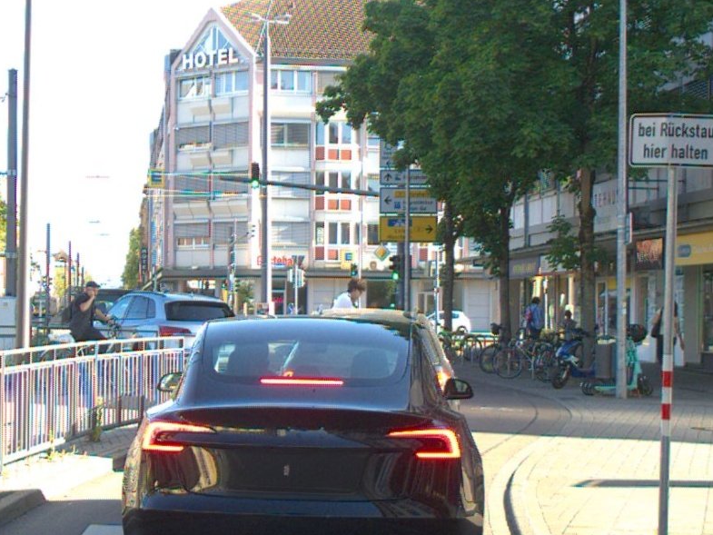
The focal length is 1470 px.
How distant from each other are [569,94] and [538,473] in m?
16.5

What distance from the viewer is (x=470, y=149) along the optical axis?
28545mm

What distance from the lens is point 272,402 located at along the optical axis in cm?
685

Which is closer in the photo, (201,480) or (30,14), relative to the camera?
(201,480)

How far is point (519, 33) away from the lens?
3194 cm

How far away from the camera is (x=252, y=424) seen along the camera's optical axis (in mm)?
6953

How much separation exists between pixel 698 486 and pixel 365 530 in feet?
22.1

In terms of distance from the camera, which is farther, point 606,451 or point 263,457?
point 606,451

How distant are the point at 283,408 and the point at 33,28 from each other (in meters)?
6.95

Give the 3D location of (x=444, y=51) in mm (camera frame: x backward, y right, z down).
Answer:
(-33632, 1953, -4661)

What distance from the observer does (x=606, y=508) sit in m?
11.3

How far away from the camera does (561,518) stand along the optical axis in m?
10.8

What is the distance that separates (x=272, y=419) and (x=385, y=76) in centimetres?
3099

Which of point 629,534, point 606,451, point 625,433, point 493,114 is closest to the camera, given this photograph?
point 629,534

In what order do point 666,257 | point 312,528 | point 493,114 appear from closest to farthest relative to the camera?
1. point 312,528
2. point 493,114
3. point 666,257

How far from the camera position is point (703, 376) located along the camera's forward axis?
32712mm

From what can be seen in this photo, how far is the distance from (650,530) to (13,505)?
438 centimetres

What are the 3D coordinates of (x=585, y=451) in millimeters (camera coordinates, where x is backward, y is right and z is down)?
(-15684, 2391, 1846)

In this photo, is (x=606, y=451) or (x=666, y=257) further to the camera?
(x=666, y=257)

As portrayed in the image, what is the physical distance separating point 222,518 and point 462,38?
25.6 metres

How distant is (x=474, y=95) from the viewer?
1101 inches

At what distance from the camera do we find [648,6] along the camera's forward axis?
2914 cm

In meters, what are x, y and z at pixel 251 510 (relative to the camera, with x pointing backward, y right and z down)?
(-6.85, -0.49, 1.09)
